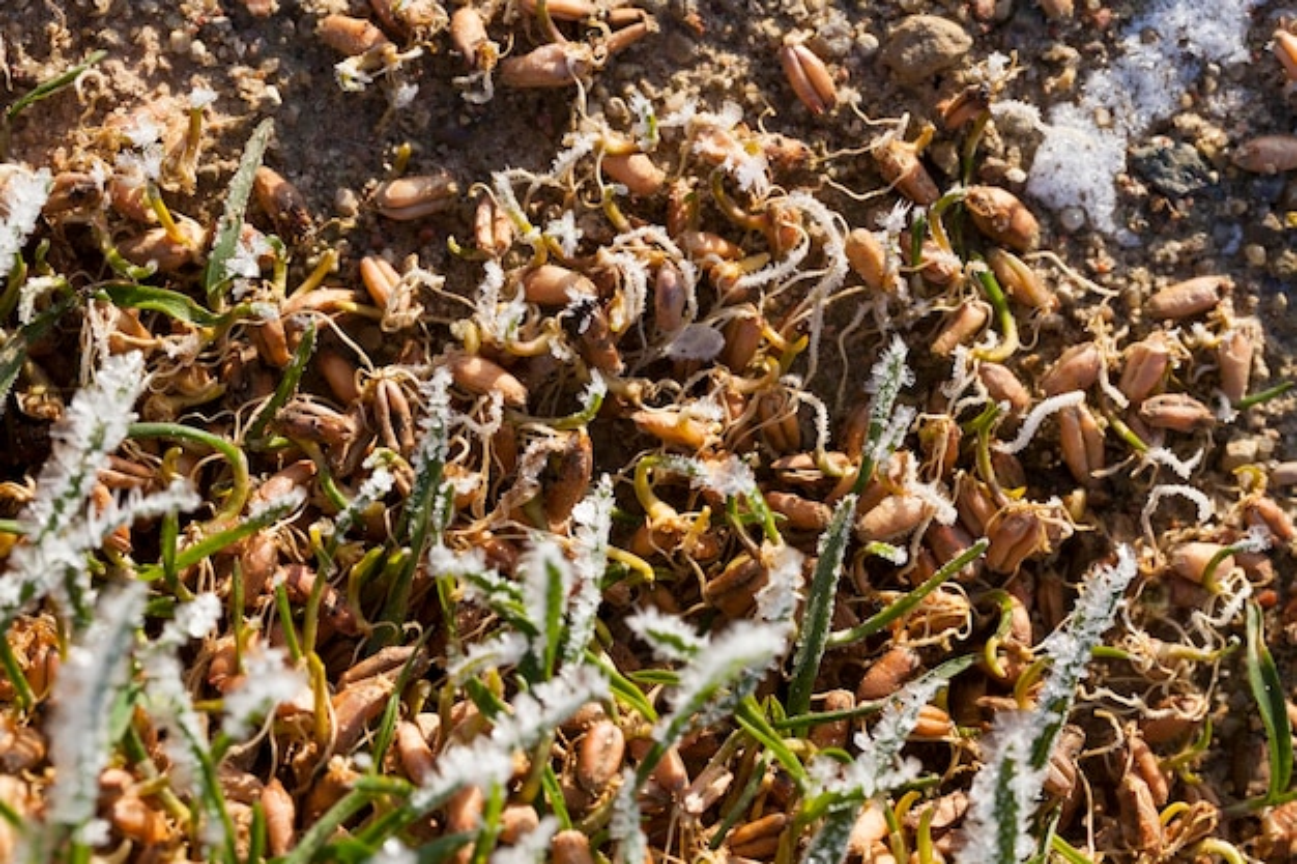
1. Give the depth of the thin green stem at <220, 448> relative to the camera. Answer in centimeters. Answer in a sentence.
Relative to the camera, the thin green stem at <220, 448> sits at a depth of 18.1 centimeters.
2. Give your best guess for how wide the green grass blade at <819, 606> is. Answer in centimeters. Answer in a sentence.
Width-wise, the green grass blade at <819, 606> comes in at 0.2 centimeters.
3. depth from camera for the green grass blade at <819, 606>
Answer in centimeters. Answer in a sentence.
Judging by eye, the green grass blade at <819, 606> is 18.4 centimeters from the camera.
